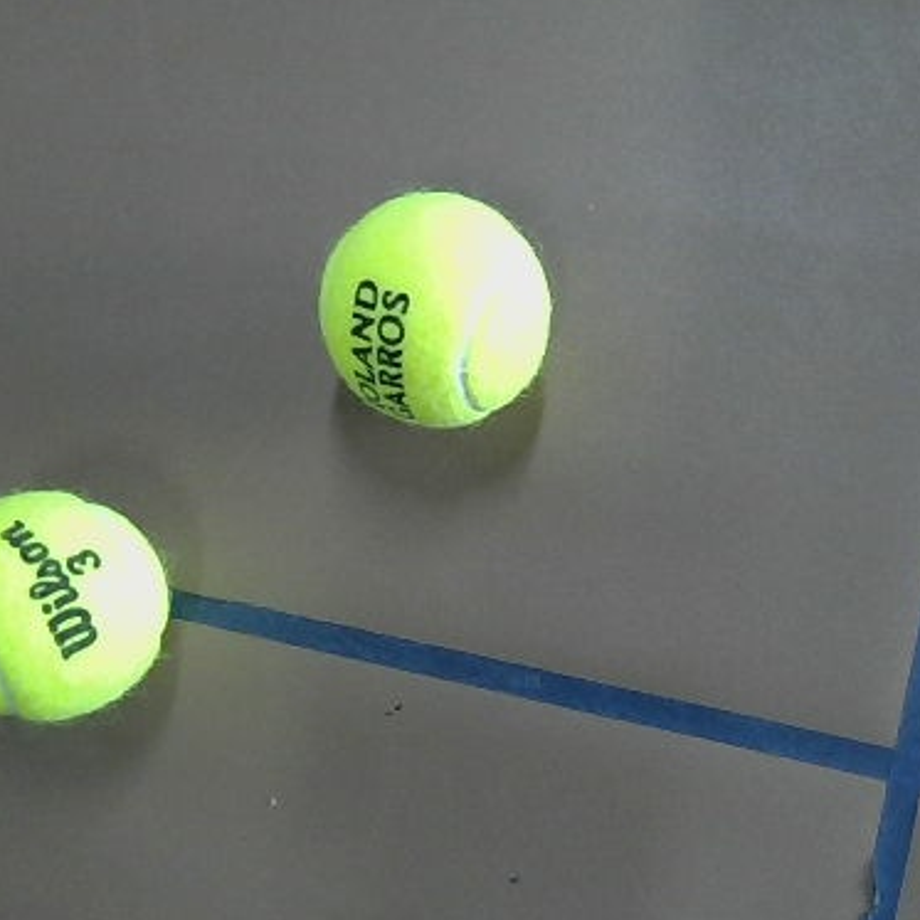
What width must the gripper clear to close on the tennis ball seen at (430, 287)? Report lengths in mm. About 65 millimetres.
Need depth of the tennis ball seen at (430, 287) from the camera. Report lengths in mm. About 308 millimetres.
